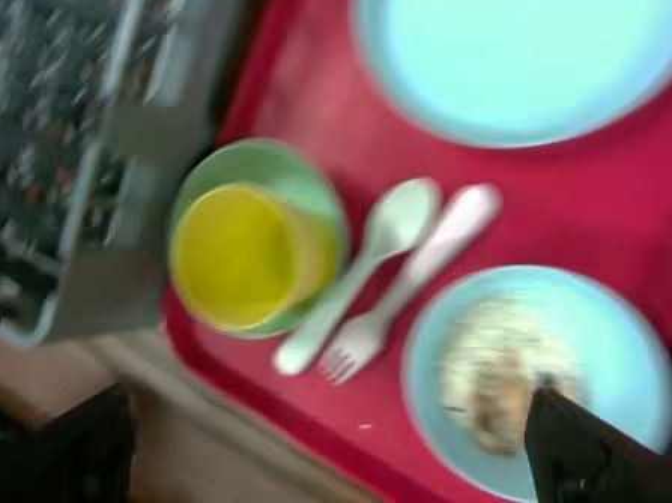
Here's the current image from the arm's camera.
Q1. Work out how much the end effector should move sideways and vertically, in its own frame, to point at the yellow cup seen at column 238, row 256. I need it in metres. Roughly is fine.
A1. To line the gripper up with the yellow cup seen at column 238, row 256 in its own frame, it should move 0.05 metres left and 0.06 metres down.

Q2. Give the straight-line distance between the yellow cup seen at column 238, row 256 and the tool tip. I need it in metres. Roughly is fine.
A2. Something like 0.20 metres.

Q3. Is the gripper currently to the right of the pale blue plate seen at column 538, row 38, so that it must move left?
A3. no

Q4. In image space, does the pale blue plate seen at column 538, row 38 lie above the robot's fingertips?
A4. Yes.

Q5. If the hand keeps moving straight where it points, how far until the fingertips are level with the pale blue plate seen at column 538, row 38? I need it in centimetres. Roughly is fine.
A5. 23 centimetres.

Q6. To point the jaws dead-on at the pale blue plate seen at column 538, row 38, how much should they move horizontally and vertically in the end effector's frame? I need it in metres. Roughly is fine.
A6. Move the gripper 0.12 metres right and 0.06 metres up.

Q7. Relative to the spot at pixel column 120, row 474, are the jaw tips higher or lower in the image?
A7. The jaw tips are higher in the image.

